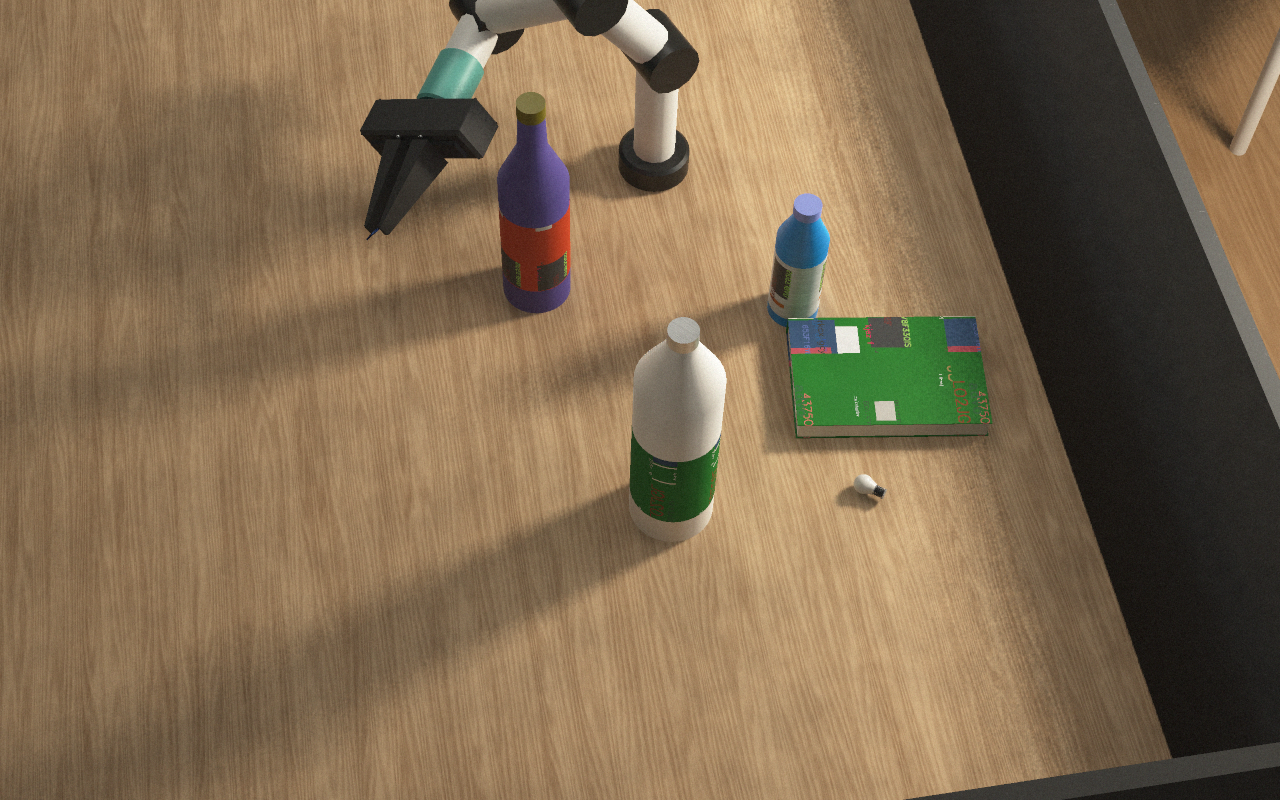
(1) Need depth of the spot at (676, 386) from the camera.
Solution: 176 cm
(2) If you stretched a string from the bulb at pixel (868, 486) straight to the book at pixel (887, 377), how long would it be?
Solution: 14 cm
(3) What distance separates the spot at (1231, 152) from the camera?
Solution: 320 cm
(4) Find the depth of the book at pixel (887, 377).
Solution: 206 cm
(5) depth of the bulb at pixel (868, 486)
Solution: 199 cm
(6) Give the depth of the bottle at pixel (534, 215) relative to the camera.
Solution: 198 cm
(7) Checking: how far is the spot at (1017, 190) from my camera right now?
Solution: 249 cm
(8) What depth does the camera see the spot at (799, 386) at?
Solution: 205 cm
